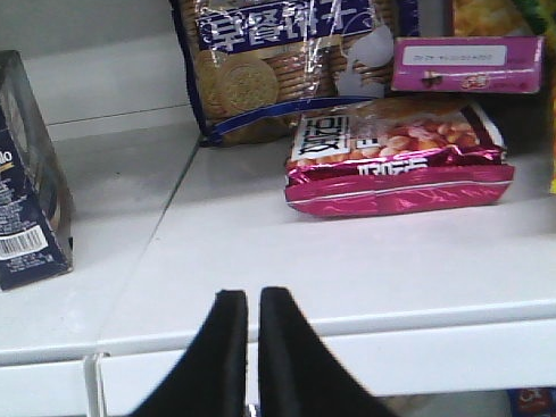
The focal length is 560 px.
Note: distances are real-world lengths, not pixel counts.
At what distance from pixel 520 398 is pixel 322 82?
35.4cm

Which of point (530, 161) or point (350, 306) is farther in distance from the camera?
point (530, 161)

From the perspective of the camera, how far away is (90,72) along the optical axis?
0.573 m

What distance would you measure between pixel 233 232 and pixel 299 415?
28.1cm

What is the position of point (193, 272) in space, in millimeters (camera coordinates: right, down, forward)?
(-48, 36, 317)

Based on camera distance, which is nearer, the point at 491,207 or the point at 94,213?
the point at 491,207

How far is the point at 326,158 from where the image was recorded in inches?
12.68

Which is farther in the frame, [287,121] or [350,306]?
[287,121]

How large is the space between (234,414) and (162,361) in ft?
0.657

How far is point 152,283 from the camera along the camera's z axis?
1.029ft

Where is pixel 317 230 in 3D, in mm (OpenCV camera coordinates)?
(24, 13, 334)

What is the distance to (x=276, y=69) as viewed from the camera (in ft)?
1.483

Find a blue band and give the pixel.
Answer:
(283, 31)

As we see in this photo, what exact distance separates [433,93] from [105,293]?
0.864ft

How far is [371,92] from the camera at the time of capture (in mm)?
451

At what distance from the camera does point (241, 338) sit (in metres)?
0.096

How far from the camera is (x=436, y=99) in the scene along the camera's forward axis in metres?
0.390

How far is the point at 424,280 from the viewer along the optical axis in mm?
271
